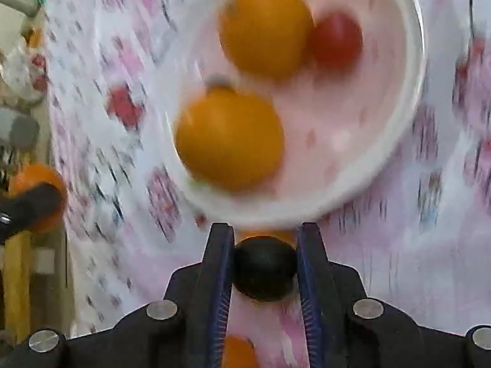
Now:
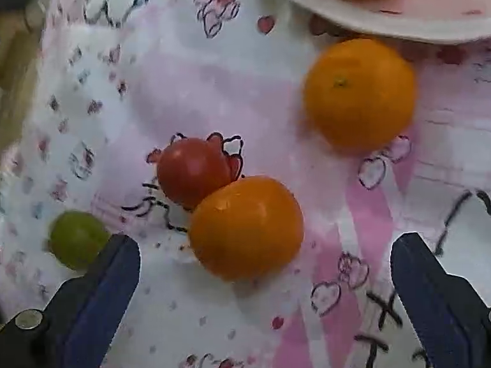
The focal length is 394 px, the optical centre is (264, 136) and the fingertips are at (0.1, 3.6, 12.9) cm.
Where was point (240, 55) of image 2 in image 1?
[192, 249]
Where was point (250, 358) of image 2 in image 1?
out of view
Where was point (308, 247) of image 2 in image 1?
out of view
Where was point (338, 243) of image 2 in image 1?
[284, 361]
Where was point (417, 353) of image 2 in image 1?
out of view
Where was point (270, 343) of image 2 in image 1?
out of view
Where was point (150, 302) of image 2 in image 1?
out of view
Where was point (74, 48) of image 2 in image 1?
[88, 259]
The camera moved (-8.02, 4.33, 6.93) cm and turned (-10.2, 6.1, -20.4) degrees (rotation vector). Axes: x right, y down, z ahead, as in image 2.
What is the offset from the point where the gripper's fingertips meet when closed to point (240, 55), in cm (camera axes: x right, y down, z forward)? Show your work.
Same point in image 1: (192, 249)
Lens distortion: small
Without the rotation = (192, 249) rotated by (10.2, -6.1, 20.4) degrees = (128, 140)
Shift in x = 128 - 240 = -112 px
Pixels from centre = 128 - 264 = -136 px
Depth = (focal length × move right - pixels from centre × move ahead) / shift = (394 × (-8.02) - (-136) × 6.93) / (-112) = (-3159.88 - (-942.48)) / (-112) = -2217.4 / (-112) = 19.8 cm
Right of the camera = (x - centre x) × depth / focal length = (240 - 264) × 19.8 / 394 = -1.2 cm
Down from the camera = (y - centre y) × depth / focal length = (55 - 136) × 19.8 / 394 = -4.1 cm
Offset = (right, down, depth) - fingertips = (-1.2, -4.1, 19.8) - (0.1, 3.6, 12.9) = (-1.3, -7.7, 6.9) cm
Would closing now pinch that exact spot? no
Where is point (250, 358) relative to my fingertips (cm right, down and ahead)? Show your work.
Same point in image 1: out of view, so can't triangulate
Depth by eye ≈ 13.6 cm
Right of the camera ≈ -0.5 cm
Down from the camera ≈ 8.7 cm
Offset = (right, down, depth) - fingertips = (-0.5, 8.7, 13.6) - (0.1, 3.6, 12.9) = (-0.6, 5.1, 0.7) cm
Would closing now pinch that exact spot? no
